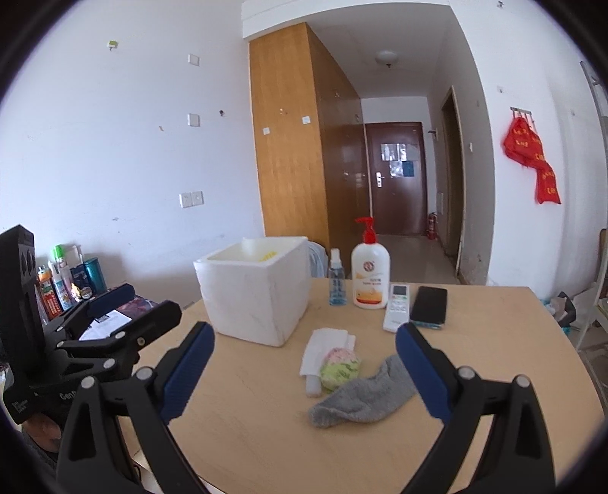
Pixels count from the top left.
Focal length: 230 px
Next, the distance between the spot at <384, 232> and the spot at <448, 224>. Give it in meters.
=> Roughly 1.54 m.
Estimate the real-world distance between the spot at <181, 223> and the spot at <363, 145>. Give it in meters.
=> Roughly 3.30 m.
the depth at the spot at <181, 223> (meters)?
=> Roughly 1.23 m.
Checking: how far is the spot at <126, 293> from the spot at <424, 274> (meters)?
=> Roughly 2.65 m.
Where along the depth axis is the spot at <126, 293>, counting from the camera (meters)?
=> Roughly 0.18 m.
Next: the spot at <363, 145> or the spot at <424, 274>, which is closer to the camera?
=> The spot at <424, 274>.
